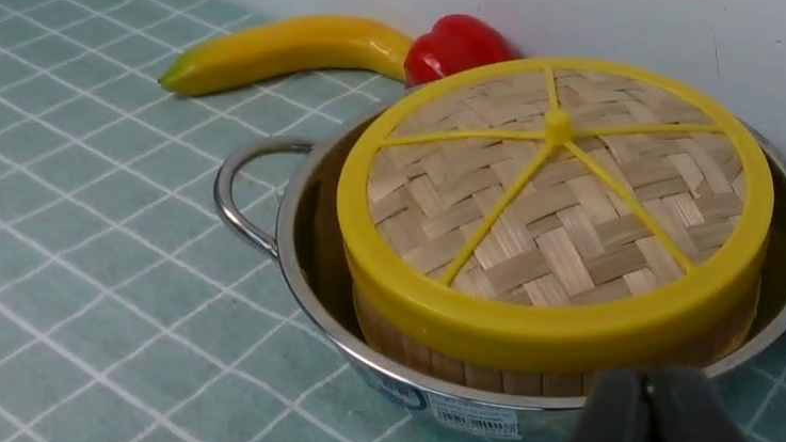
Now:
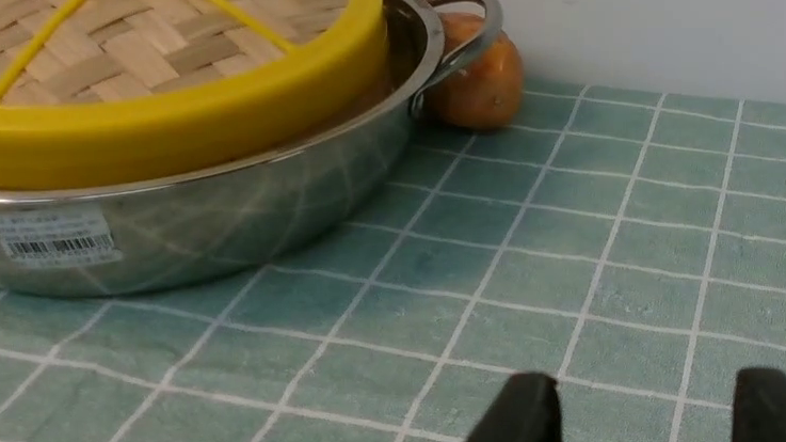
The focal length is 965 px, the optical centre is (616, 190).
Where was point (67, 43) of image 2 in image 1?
[509, 231]
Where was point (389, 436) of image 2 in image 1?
out of view
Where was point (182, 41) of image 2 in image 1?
[601, 246]
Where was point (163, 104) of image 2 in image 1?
[579, 319]
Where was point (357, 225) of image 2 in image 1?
hidden
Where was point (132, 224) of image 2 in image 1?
[535, 419]
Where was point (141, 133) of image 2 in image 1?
[557, 344]
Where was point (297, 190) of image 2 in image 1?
hidden
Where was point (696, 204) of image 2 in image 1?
out of view
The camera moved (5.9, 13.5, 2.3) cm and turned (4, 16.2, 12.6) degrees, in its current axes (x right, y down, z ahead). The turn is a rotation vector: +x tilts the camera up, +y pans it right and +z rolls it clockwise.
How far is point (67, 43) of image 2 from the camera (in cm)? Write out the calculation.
In image 1: (509, 231)
Lens distortion: small
Corrected for the turn = (509, 231) rotated by (-4, -16.2, -12.6) degrees = (237, 360)
Parallax in y = 360 - 43 = 317 px
Pixels from centre = 360 - 190 = 170 px
Depth = (focal length * move down - pixels from centre * move ahead) / parallax = (965 * 13.5 - 170 * 2.3) / 317 = (13027.5 - 391) / 317 = 12636.5 / 317 = 39.9 cm
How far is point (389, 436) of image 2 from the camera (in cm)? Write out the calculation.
In image 1: out of view, so can't triangulate
Depth by eye: about 35.3 cm
